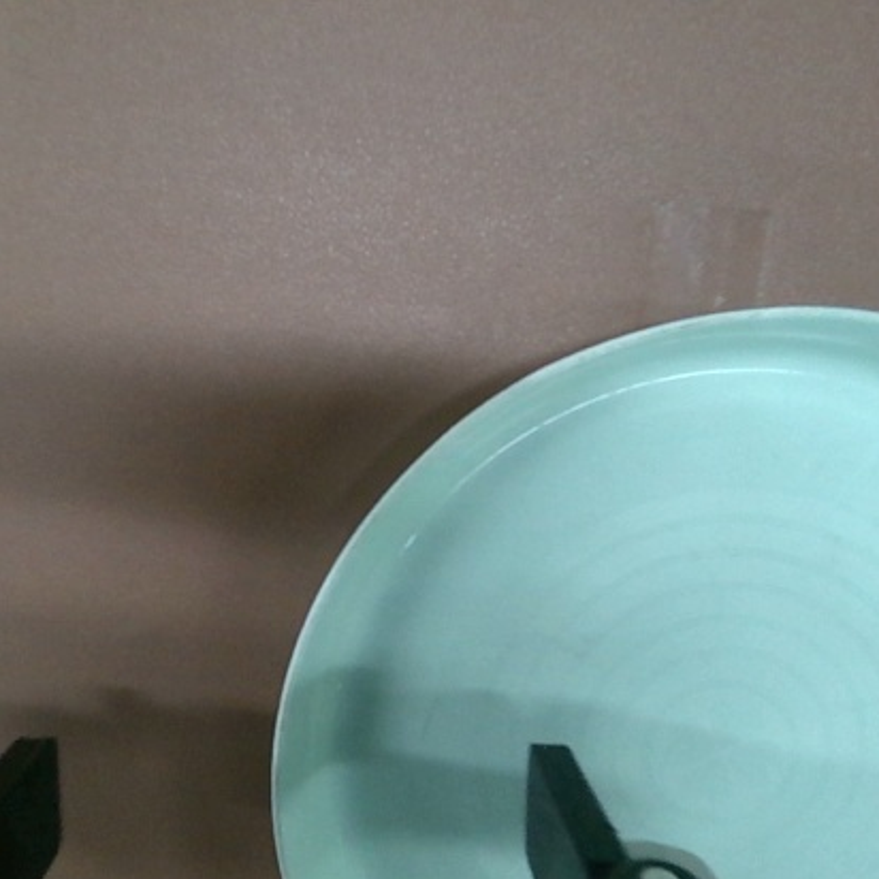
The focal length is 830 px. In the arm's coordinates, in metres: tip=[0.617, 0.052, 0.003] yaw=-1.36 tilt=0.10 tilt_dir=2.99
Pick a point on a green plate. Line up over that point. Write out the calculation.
Green plate: at (711, 557)
Where the gripper would land: (294, 759)
Error right in the picture ≈ 0.083 m
Error up in the picture ≈ 0.039 m
Picture right, in the arm's axes = (cos(yaw), sin(yaw)) = (cos(-1.36), sin(-1.36)) = (0.209, -0.978)
Picture up, in the arm's axes = (-sin(yaw), cos(yaw)) = (0.978, 0.209)
Move = error right * picture right + error up * picture up = 0.083 * (0.209, -0.978) + 0.039 * (0.978, 0.209) = (0.055, -0.073) m
New position = tip + move = (0.617, 0.052) + (0.055, -0.073) = (0.672, -0.021) m
Distance to move = sqrt(0.055^2 + (-0.073)^2) = 0.091 m
Lined up before the move (within 0.02 m)? 0.091 >= 0.02, so no
